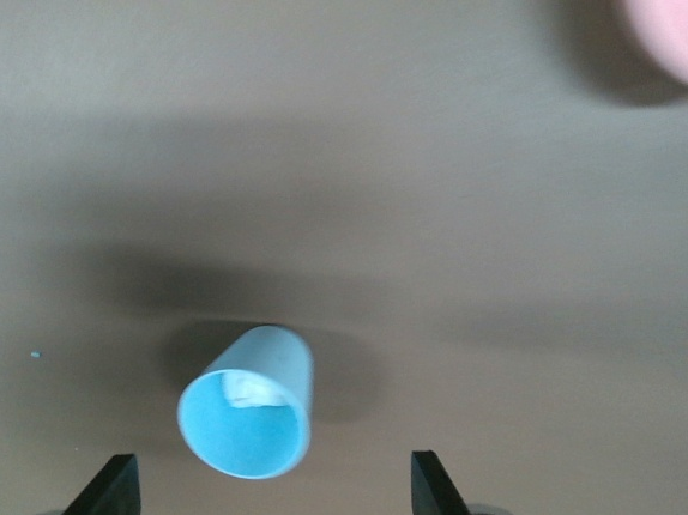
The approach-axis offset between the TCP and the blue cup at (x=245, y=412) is 15 centimeters.
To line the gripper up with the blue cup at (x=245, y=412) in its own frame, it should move 3 centimeters to the left and 4 centimeters down.
